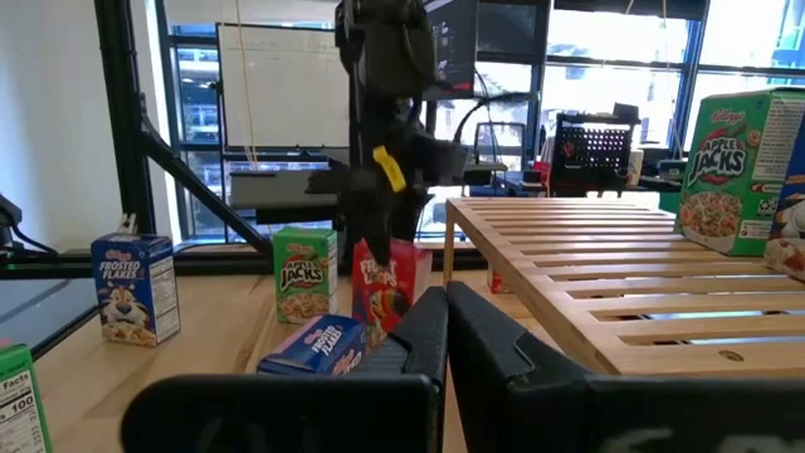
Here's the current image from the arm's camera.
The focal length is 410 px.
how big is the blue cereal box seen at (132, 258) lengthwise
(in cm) That's around 13.2 cm.
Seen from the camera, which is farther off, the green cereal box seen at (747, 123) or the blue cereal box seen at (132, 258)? Probably the blue cereal box.
